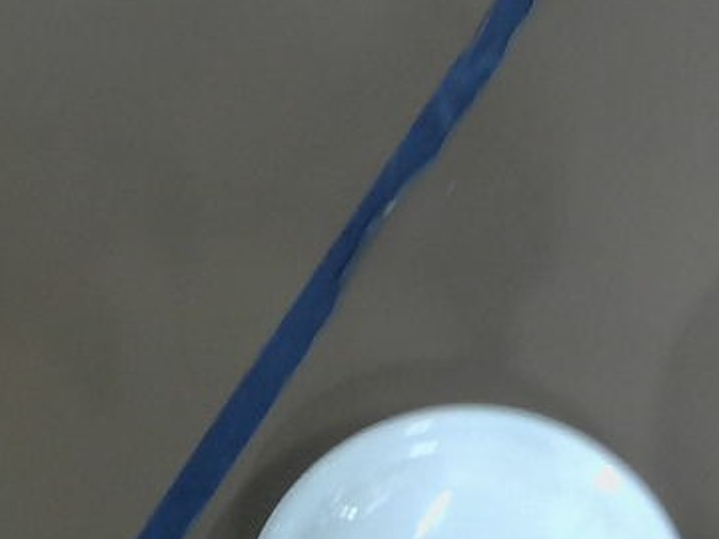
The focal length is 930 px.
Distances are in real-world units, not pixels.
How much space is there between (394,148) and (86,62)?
0.08 metres

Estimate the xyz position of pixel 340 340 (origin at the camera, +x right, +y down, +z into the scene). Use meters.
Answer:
(-0.005, 0.017, 0.225)

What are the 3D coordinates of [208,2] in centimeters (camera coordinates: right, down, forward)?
(-3.6, -6.4, 22.4)

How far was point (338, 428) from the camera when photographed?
225 mm

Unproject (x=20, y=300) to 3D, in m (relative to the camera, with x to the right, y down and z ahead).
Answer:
(-0.081, 0.007, 0.225)

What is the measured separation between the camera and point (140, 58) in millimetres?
224

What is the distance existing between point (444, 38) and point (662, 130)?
57 millimetres

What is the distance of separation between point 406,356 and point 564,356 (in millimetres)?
38

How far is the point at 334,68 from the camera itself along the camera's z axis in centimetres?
22.4

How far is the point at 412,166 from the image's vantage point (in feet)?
0.74

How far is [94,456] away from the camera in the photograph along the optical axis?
226mm

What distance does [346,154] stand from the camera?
224mm

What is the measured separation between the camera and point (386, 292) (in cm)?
22.5

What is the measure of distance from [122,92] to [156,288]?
1.87 inches

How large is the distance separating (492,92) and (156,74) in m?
0.08

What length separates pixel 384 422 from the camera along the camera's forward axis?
0.23m

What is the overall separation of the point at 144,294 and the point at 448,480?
8.4cm

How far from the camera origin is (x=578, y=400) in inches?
8.85
